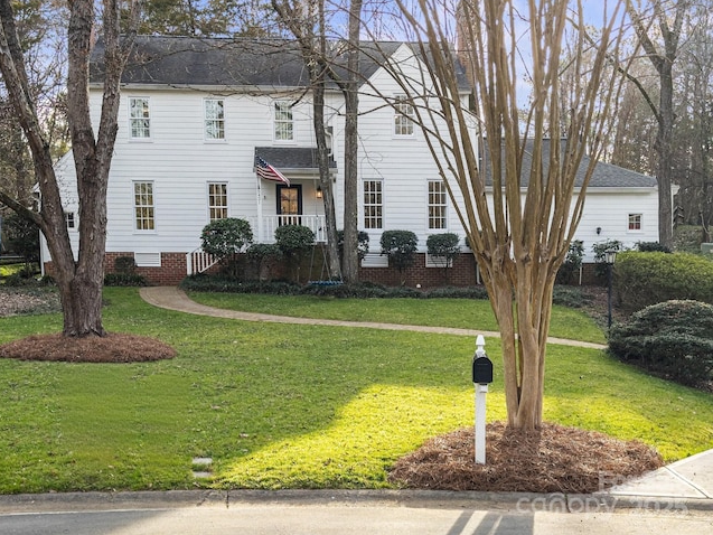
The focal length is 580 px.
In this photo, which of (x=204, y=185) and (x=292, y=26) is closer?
(x=292, y=26)

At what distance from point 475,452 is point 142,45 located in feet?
67.8

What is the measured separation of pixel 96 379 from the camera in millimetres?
7751

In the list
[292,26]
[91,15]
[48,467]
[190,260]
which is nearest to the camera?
[48,467]

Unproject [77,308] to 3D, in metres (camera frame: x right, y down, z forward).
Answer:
(-4.72, 0.69, 9.79)

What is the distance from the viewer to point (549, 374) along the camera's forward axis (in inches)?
358

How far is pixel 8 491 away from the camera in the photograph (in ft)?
14.9

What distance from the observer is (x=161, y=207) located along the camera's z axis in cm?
2087

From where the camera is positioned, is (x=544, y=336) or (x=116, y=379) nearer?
(x=544, y=336)

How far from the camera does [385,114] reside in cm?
2099

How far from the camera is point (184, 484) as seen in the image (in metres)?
4.71

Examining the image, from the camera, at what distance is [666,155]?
20745mm

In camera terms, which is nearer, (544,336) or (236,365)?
(544,336)

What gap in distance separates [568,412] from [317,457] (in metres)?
3.38

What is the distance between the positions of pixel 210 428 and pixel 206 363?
10.7 ft

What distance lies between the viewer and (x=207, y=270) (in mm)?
19620

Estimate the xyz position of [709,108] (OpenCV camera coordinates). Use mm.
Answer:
(20294, -9181, 33332)

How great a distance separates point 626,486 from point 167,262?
18423mm

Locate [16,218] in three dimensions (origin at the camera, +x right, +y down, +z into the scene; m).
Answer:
(-13.66, -1.95, 23.22)

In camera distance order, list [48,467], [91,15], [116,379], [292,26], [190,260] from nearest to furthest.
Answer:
[48,467], [292,26], [116,379], [91,15], [190,260]

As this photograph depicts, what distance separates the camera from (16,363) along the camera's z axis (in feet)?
28.5

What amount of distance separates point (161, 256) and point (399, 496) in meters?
17.8

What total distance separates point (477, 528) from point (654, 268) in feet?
41.2
